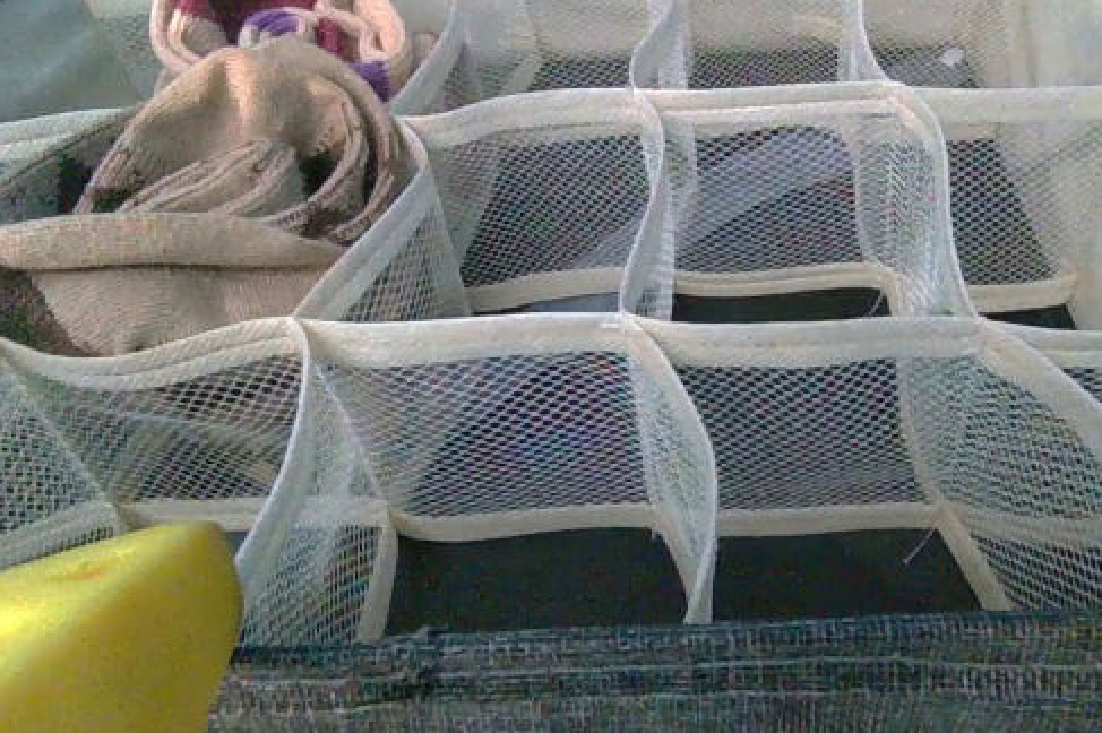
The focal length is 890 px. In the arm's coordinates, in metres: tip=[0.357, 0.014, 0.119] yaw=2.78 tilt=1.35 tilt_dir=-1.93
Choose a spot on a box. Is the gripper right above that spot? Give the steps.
Box: pixel (686, 718)
Where the gripper would land: (683, 647)
Gap right in the picture ≈ 0.000 m
Gap up in the picture ≈ -0.004 m
Picture right, in the arm's axes = (cos(yaw), sin(yaw)) = (cos(2.78), sin(2.78)) = (-0.935, 0.354)
Picture up, in the arm's axes = (-sin(yaw), cos(yaw)) = (-0.354, -0.935)
Move = gap right * picture right + gap up * picture up = 0.000 * (-0.935, 0.354) + (-0.004) * (-0.354, -0.935) = (0.001, 0.004) m
Target = tip + move = (0.357, 0.014) + (0.001, 0.004) = (0.358, 0.018) m
Length of the move = sqrt(0.001^2 + 0.004^2) = 0.004 m
Lined up (within 0.02 m)? 0.004 < 0.02, so yes
